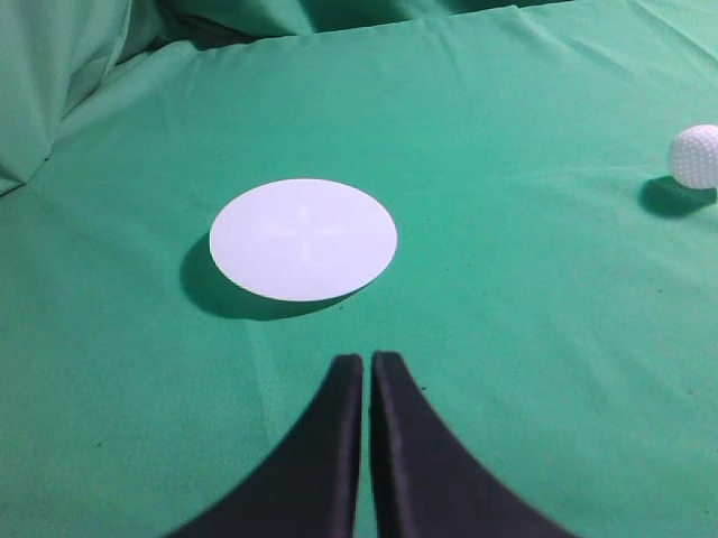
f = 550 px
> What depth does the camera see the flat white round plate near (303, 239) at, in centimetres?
approx. 28.9 centimetres
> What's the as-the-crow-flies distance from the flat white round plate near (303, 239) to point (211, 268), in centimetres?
approx. 4.9 centimetres
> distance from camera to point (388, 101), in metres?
approx. 0.406 metres
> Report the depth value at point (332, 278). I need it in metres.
approx. 0.265 metres
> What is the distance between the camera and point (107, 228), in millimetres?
approx. 316 millimetres
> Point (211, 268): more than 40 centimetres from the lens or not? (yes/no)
no
